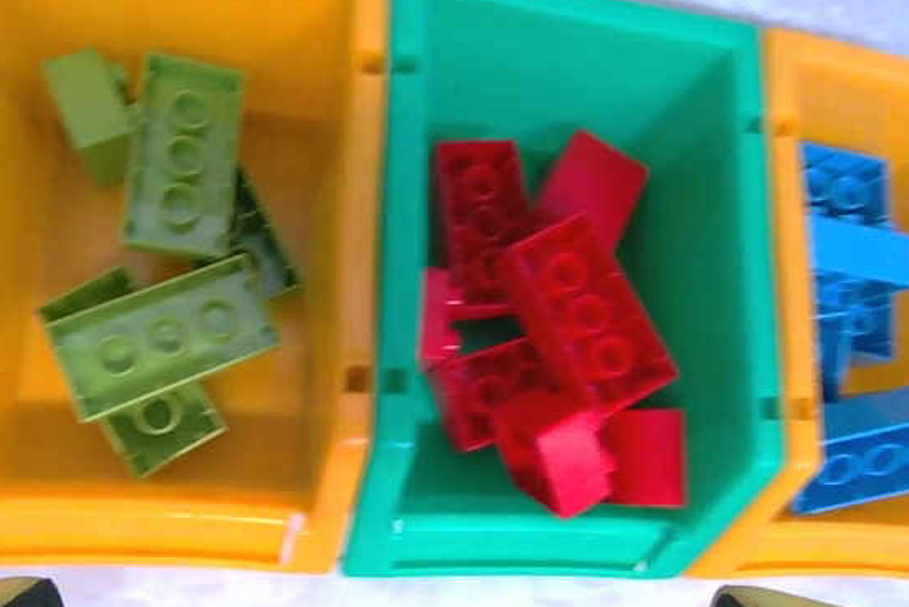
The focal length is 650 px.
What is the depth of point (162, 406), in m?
0.211
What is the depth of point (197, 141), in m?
0.204
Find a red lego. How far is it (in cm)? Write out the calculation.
Location: (595, 181)
Opposite edges: (553, 165), (633, 209)
Size in the image = √((633 - 553)² + (209 - 165)²) = 91 px
Real size ≈ 3.3 cm
Depth = focal length × real size / size in the image = 650 × 3.3 / 91 = 23.6 cm
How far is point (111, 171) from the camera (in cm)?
22.4
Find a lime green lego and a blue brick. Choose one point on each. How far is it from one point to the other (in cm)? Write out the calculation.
Lime green lego: at (184, 149), depth ≈ 20.6 cm
Blue brick: at (871, 429), depth ≈ 21.6 cm
Offset in the image plane ≈ 24.4 cm
Depth offset = 21.6 - 20.6 = 1.0 cm
Distance = √(offset in the image plane² + depth offset²) = √(24.4² + 1.0²) = 24.4 cm
